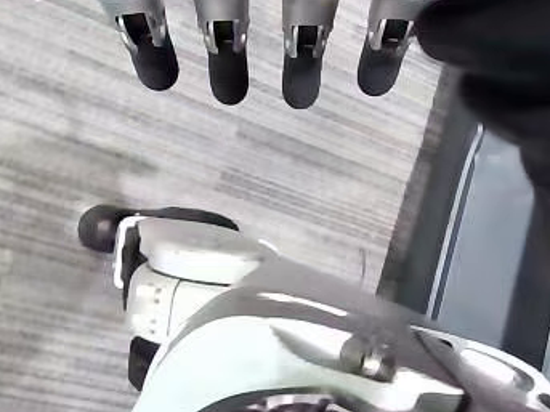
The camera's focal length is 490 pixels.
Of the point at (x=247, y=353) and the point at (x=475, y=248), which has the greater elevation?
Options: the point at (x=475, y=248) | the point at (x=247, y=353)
the point at (x=247, y=353)
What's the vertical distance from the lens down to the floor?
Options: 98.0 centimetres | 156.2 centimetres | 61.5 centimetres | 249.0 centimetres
61.5 centimetres
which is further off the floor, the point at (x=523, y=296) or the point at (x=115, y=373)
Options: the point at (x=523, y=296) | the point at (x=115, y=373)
the point at (x=523, y=296)
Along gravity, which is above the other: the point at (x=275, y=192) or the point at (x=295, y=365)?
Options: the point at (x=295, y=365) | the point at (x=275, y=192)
the point at (x=295, y=365)
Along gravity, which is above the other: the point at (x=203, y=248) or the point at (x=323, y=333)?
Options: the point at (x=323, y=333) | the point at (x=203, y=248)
the point at (x=323, y=333)
